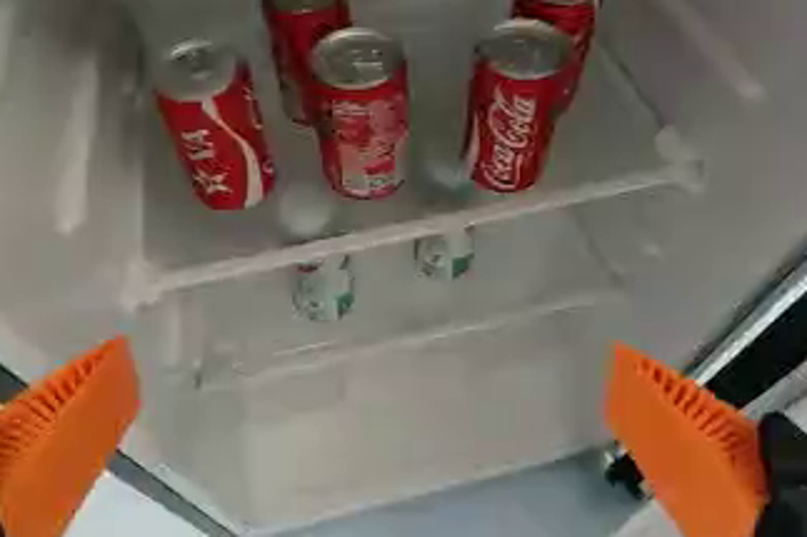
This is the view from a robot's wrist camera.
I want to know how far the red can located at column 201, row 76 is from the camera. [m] 0.338
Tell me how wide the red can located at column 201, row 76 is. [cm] 5.2
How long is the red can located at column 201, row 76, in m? 0.107
